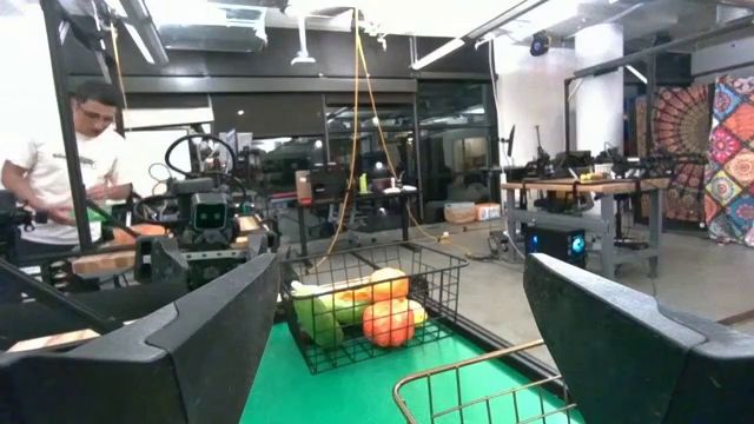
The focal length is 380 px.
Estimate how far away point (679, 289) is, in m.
2.956
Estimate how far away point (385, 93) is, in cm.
485.7
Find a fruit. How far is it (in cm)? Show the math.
Location: (389, 316)
Edges: (363, 325), (412, 321)
Size in pixels = sqrt((412 - 363)**2 + (325 - 321)**2) = 49 px
Physical size ~ 7.7 cm
Depth = focal length * physical size / size in pixels = 380 * 7.7 / 49 = 59.7 cm
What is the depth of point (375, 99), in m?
4.815
